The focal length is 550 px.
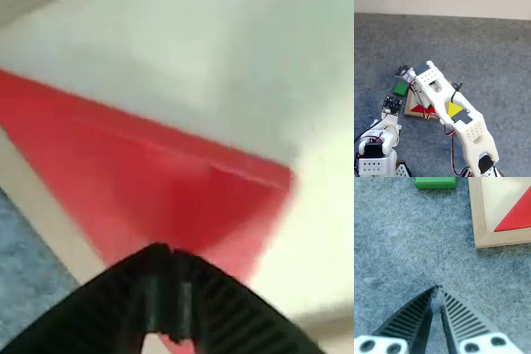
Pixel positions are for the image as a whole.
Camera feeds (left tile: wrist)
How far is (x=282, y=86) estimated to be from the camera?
4.27 inches

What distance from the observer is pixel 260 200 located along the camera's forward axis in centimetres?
11.6

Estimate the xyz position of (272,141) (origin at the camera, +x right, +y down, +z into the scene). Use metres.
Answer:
(0.020, -0.008, 0.116)

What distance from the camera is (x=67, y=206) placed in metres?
0.123

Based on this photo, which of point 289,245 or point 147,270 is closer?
point 147,270

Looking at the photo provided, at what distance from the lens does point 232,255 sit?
0.410ft

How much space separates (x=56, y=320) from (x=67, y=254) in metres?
0.036

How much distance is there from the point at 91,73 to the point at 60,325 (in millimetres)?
47

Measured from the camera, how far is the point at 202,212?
119mm

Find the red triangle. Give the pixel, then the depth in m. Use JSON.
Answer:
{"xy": [120, 164], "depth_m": 0.115}

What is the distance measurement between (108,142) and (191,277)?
0.105 ft

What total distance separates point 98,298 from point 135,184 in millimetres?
25

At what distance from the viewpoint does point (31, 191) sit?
12.3 cm

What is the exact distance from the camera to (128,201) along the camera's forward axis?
0.393 feet

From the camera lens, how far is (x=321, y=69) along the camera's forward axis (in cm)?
10.6

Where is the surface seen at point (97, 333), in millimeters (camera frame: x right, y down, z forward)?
(-13, 27, 96)

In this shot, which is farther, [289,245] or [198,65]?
[289,245]
